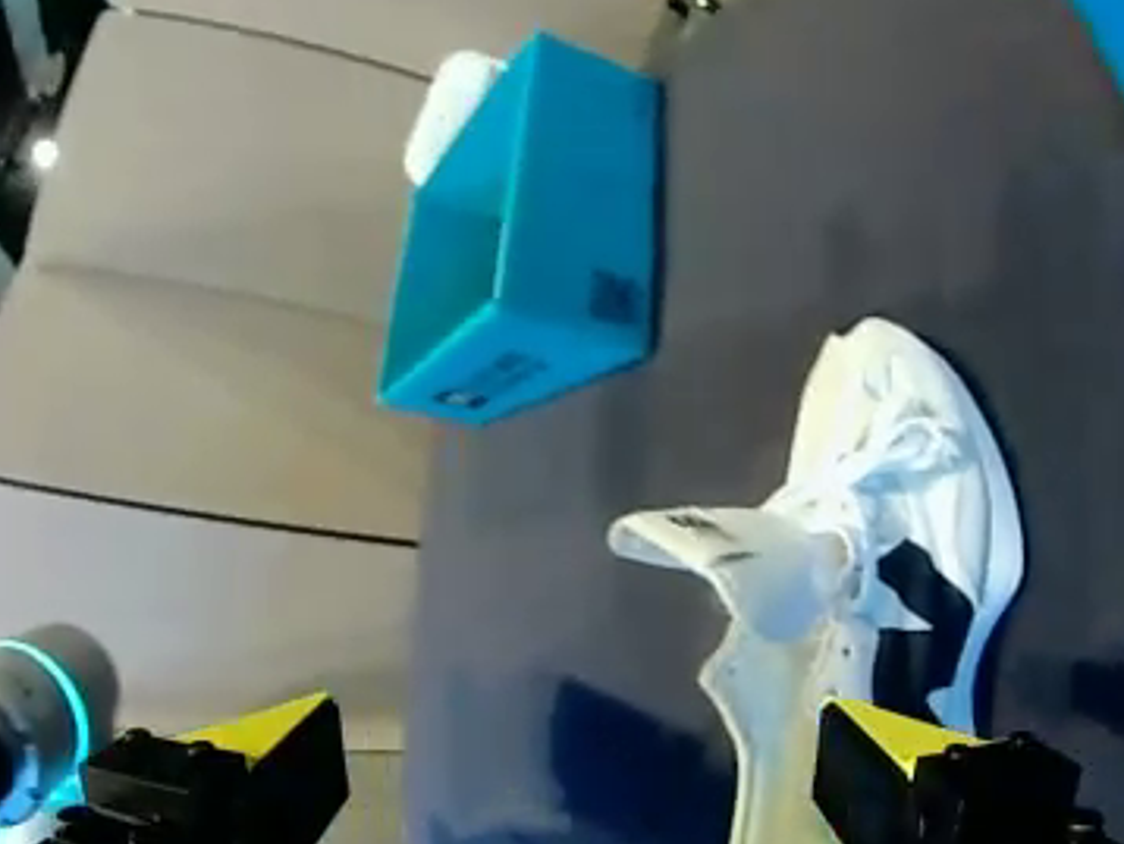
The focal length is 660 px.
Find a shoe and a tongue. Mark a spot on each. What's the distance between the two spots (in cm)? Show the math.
Shoe: pixel (886, 544), depth ≈ 24.7 cm
Tongue: pixel (773, 572), depth ≈ 21.1 cm
Offset across the image ≈ 6.0 cm
Depth offset = 24.7 - 21.1 = 3.6 cm
Total distance = √(offset across the image² + depth offset²) = √(6.0² + 3.6²) = 7.0 cm
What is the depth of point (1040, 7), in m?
0.238
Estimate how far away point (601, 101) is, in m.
0.543
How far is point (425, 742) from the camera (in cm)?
88.8
